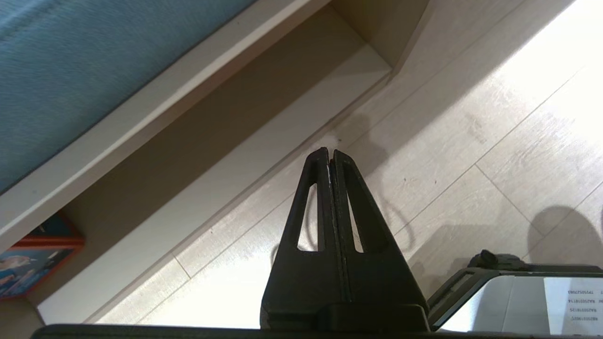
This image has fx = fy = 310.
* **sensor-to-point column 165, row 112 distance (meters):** 0.218
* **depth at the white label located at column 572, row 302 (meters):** 0.354
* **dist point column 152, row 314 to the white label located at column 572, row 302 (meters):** 0.666
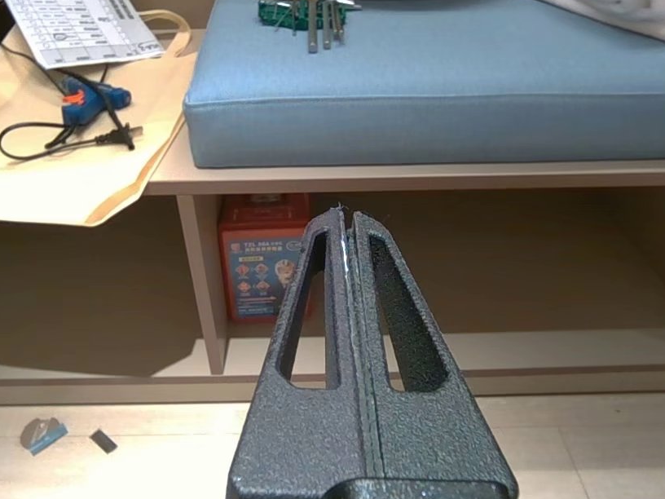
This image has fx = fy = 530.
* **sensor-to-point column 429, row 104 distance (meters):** 0.565
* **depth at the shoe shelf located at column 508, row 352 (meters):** 0.856
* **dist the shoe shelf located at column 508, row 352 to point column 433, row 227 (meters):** 0.318
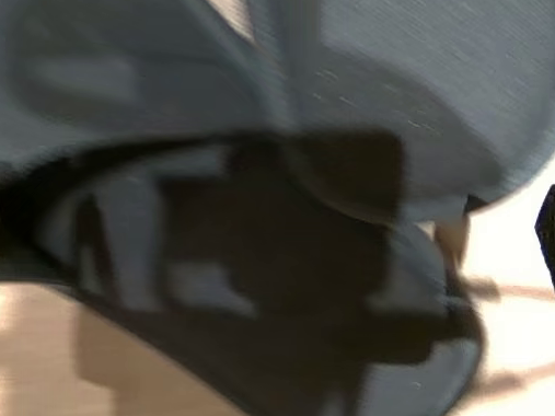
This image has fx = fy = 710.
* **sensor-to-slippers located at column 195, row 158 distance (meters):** 0.201
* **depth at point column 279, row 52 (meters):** 0.188
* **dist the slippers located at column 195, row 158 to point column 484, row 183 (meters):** 0.081
